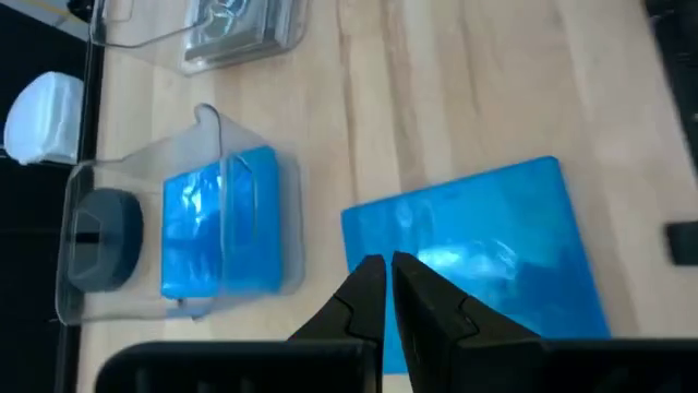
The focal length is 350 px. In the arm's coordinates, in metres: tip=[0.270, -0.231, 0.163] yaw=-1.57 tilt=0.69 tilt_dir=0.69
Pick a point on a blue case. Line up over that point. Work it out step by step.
Blue case: pixel (485, 225)
Spot straight below the gripper: (474, 260)
Gap right in the picture ~ 0.010 m
Gap up in the picture ~ 0.025 m
Picture right, in the arm's axes = (cos(yaw), sin(yaw)) = (cos(-1.57), sin(-1.57)) = (0.001, -1.000)
Picture up, in the arm's axes = (-sin(yaw), cos(yaw)) = (1.000, 0.001)
Move = gap right * picture right + gap up * picture up = 0.010 * (0.001, -1.000) + 0.025 * (1.000, 0.001) = (0.025, -0.010) m
New position = tip + move = (0.270, -0.231) + (0.025, -0.010) = (0.295, -0.241) m
Length of the move = sqrt(0.025**2 + (-0.010)**2) = 0.027 m
Lined up to begin with (within 0.02 m)? 0.027 >= 0.02, so no
